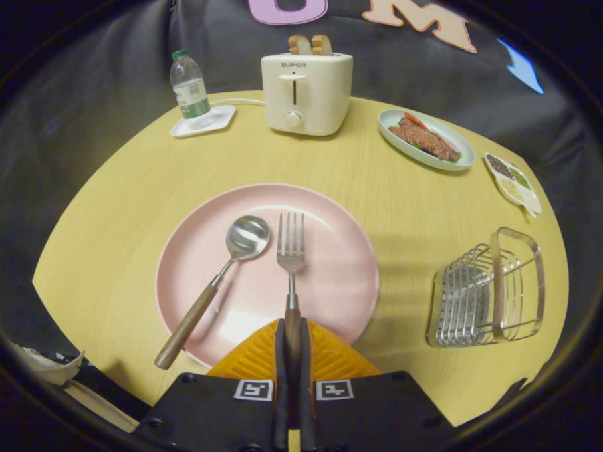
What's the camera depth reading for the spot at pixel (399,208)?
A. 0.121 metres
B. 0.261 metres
B
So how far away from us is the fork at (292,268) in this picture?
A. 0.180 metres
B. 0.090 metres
A
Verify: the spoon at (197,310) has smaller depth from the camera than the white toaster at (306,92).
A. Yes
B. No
A
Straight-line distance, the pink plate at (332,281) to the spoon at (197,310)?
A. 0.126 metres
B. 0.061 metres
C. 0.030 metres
A
